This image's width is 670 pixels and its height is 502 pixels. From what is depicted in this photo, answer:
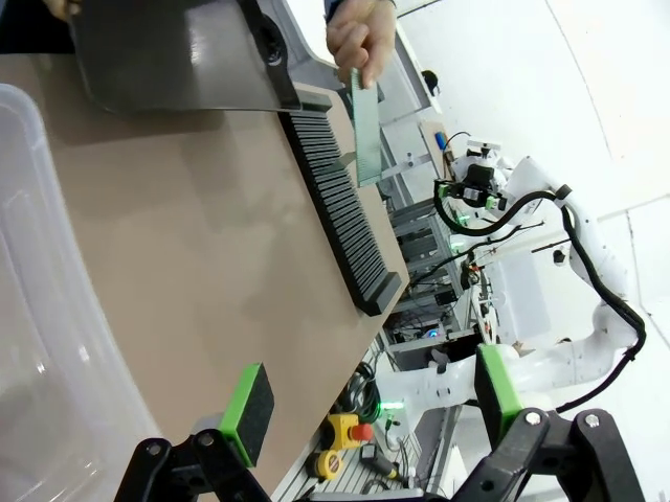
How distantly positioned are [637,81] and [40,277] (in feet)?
15.346

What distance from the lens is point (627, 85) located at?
285.6 centimetres

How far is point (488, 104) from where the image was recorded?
138.14 inches

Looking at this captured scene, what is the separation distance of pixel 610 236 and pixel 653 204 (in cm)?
67.6

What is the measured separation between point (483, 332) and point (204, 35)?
8.449 feet

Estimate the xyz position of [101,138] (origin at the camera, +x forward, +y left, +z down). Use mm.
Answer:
(349, 258, -130)

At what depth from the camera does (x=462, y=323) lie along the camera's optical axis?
2.783 m

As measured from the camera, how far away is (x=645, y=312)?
3.453 m

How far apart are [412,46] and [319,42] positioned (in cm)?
305.9

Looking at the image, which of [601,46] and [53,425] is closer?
[53,425]

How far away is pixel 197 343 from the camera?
1.323 ft

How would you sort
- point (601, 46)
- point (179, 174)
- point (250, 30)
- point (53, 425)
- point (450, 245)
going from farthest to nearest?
point (601, 46) → point (450, 245) → point (250, 30) → point (179, 174) → point (53, 425)

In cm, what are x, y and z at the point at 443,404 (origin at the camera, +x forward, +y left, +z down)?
(89.2, -27.6, 37.6)

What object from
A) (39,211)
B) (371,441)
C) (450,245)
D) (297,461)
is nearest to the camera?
(39,211)

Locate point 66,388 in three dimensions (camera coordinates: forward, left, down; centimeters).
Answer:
(25.1, 22.7, 11.2)

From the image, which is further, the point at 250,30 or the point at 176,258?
the point at 250,30

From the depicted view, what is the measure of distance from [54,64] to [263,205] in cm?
37.5

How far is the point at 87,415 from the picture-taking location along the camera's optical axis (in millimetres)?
251

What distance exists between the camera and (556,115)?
3.296 meters

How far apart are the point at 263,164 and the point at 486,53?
12.194 ft

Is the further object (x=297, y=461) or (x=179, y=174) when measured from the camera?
(x=297, y=461)

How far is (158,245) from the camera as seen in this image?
0.394 meters

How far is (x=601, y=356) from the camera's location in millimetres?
706
